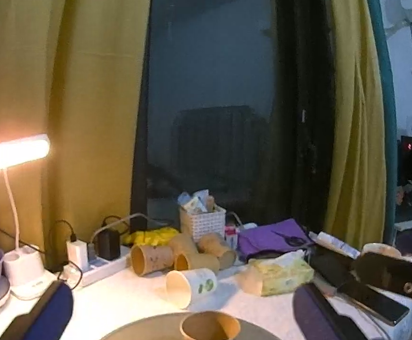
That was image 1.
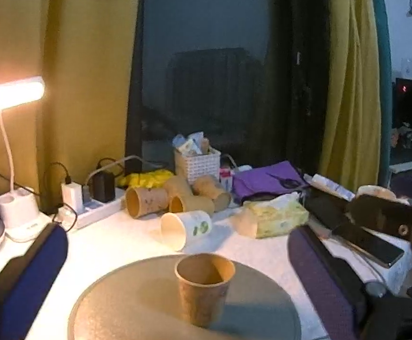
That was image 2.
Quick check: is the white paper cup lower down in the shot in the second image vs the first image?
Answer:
No
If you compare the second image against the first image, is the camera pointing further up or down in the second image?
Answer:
Down
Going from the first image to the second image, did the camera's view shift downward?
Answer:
Yes
